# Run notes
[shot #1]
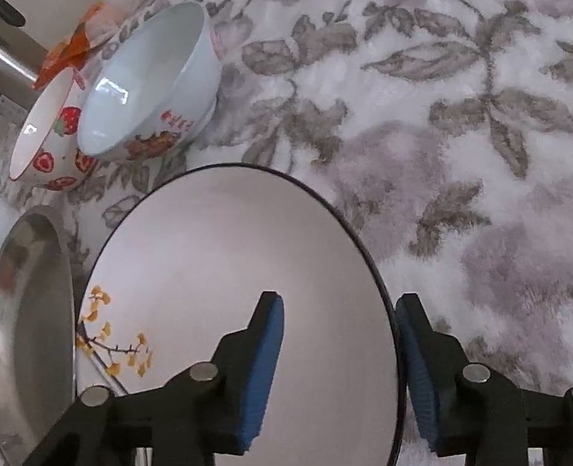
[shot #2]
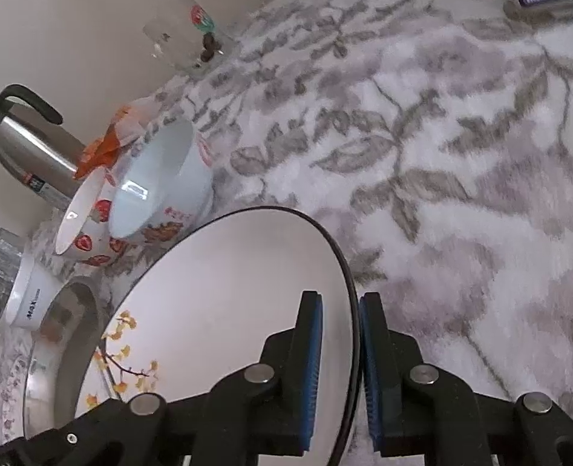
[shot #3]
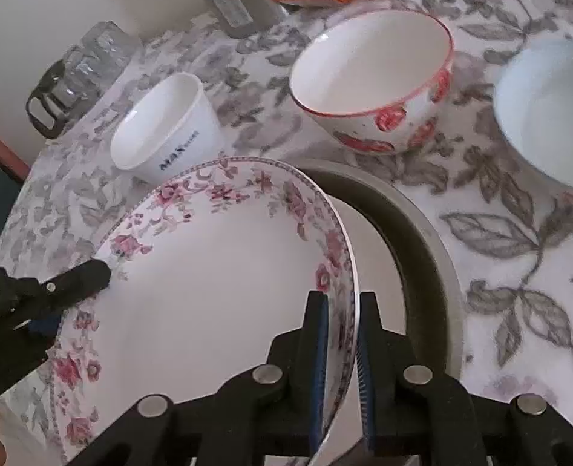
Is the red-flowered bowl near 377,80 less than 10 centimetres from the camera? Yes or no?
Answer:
No
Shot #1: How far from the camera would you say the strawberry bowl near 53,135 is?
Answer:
Approx. 24 centimetres
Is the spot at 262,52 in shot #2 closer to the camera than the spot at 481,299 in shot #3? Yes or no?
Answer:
No
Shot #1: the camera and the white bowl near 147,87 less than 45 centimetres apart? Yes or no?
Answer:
Yes
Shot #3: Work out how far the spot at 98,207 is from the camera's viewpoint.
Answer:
Approx. 42 centimetres
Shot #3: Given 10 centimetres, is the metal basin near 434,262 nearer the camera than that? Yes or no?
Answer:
No
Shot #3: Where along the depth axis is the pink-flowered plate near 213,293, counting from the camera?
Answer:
Approx. 18 centimetres
